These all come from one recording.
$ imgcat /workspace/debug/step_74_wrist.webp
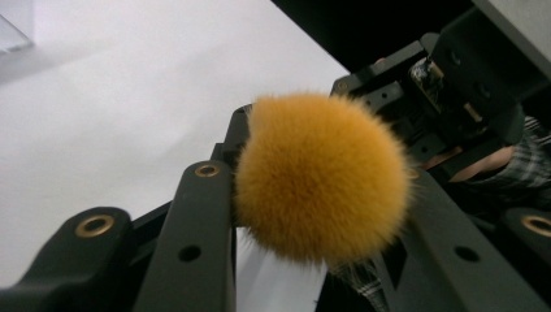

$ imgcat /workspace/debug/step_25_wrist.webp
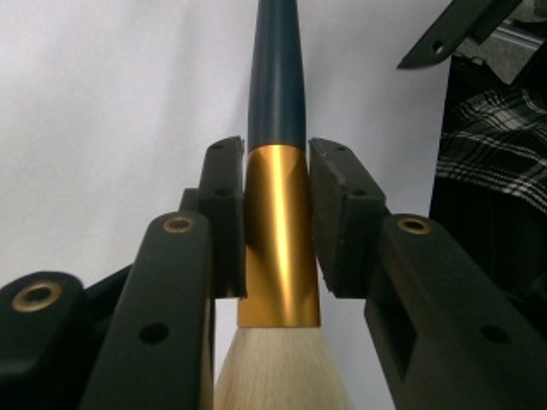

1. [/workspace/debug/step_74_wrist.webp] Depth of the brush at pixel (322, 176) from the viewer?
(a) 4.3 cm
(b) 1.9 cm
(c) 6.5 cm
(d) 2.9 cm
c
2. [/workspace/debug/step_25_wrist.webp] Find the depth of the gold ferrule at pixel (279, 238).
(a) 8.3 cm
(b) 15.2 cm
a
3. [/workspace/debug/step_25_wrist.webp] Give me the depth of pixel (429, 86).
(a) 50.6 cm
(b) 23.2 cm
b
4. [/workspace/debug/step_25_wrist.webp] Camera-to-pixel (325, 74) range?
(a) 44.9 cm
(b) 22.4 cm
b
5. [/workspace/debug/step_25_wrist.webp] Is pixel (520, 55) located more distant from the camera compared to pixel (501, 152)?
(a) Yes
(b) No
a
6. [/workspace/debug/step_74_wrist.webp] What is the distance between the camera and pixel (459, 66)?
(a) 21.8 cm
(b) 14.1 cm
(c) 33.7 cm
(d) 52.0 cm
b
